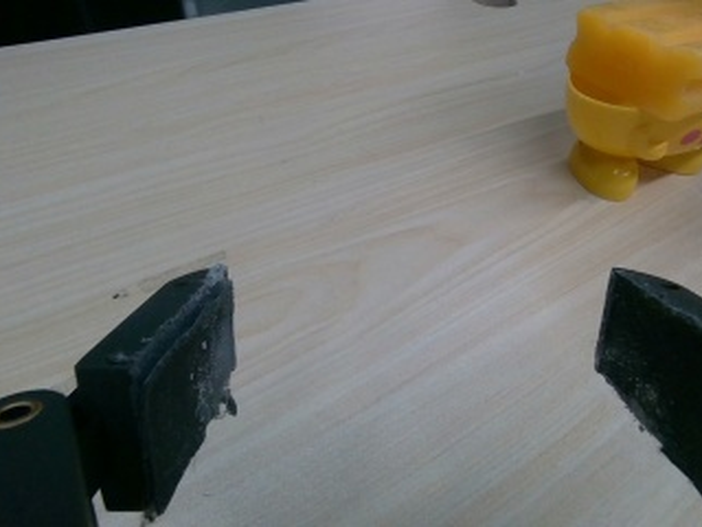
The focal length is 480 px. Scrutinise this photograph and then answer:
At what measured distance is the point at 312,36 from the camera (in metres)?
0.420

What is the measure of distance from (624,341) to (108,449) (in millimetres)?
88

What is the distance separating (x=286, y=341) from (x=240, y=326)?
22 millimetres

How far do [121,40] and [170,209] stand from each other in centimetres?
23.7

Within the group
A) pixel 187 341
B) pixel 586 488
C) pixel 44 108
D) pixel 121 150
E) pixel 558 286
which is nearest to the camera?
pixel 187 341

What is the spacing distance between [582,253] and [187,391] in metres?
0.214

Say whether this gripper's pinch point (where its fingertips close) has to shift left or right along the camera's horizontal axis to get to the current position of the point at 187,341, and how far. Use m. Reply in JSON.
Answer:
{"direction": "left", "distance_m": 0.041}

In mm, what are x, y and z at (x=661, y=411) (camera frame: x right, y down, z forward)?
(53, 25, 78)

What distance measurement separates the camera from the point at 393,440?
0.555 ft

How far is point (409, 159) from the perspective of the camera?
0.289m

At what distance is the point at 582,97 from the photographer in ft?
0.745

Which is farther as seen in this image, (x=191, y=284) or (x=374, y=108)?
(x=374, y=108)

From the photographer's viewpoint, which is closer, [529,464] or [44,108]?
[529,464]

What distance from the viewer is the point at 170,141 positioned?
11.80 inches

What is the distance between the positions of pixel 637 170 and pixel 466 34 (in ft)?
0.797

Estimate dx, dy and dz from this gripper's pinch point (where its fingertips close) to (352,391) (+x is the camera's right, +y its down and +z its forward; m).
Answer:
(-0.015, 0.042, 0.069)

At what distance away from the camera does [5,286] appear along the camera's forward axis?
0.218 meters

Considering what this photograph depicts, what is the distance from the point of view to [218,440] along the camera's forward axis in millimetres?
170

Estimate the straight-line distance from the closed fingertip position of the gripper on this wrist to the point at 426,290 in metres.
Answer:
0.106

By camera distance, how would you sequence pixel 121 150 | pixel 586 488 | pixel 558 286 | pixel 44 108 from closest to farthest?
pixel 586 488 → pixel 558 286 → pixel 121 150 → pixel 44 108

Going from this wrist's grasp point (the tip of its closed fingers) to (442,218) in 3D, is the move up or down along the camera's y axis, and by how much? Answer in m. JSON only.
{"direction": "up", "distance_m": 0.031}

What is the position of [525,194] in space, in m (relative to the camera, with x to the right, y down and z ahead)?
(0.100, -0.039, 0.266)

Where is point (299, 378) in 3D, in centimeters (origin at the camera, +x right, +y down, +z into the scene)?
(-2.0, 4.5, 18.6)

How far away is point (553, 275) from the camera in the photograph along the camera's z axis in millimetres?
224

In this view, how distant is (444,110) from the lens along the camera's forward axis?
33.1 cm
